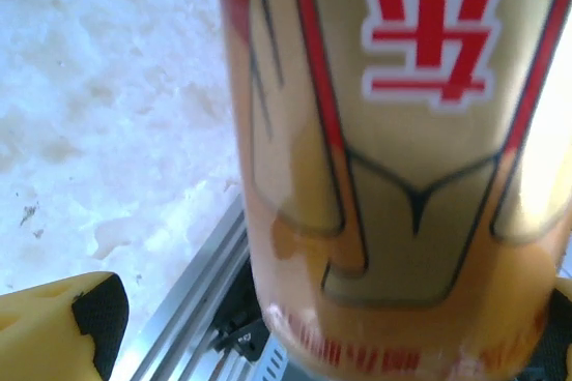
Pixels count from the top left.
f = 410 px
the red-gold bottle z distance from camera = 2.0 in
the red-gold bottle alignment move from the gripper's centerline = right 0.4 in, up 2.4 in
